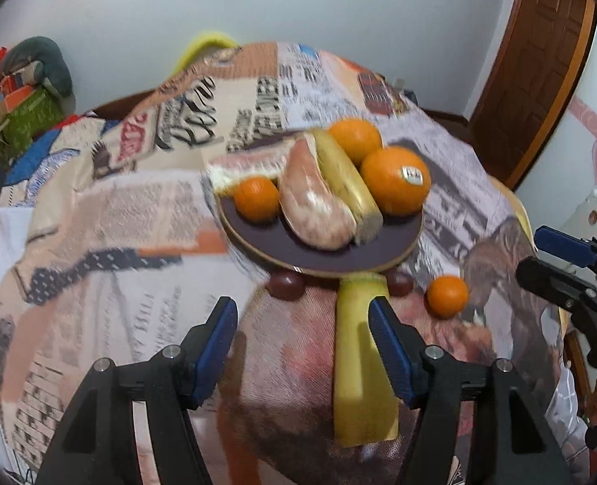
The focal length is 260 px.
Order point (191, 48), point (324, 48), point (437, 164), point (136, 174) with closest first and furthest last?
point (136, 174) → point (437, 164) → point (191, 48) → point (324, 48)

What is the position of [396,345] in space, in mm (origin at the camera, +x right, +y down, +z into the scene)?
(35, 37, 81)

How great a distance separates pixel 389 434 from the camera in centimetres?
10.2

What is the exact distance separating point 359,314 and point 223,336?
0.083m

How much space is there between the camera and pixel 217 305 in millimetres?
108

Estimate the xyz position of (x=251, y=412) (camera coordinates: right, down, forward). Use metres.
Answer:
(-0.027, 0.098, 0.123)

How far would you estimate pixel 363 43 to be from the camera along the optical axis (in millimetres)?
1182

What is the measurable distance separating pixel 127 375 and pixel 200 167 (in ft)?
0.721

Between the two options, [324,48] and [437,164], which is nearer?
[437,164]

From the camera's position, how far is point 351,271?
178 mm

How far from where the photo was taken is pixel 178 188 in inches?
8.56

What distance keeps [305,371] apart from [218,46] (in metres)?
1.466

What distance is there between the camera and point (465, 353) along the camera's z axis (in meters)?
0.150

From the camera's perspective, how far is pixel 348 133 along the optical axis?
0.233 meters

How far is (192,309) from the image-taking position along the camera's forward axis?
157mm

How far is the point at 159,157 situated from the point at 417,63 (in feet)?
6.185

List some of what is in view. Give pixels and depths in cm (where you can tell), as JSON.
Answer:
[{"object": "wooden door", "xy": [541, 72]}, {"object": "loose banana", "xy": [362, 363], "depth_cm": 12.5}, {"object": "loose mandarin", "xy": [448, 295], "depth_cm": 16.0}, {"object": "dark round plate", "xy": [304, 253], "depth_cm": 19.2}]

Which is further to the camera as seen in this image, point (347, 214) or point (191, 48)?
point (191, 48)
